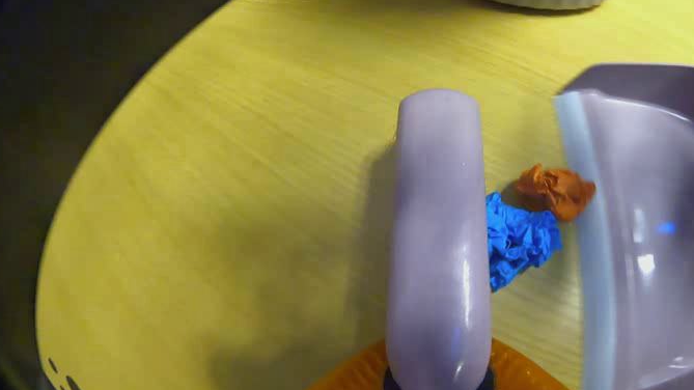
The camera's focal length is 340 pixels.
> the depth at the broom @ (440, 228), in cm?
The depth is 10.6cm.
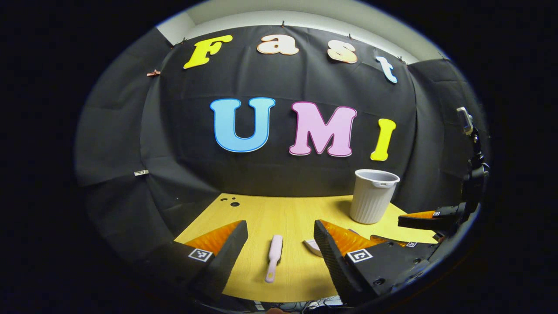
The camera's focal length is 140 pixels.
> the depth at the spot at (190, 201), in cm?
The depth is 72.6cm.
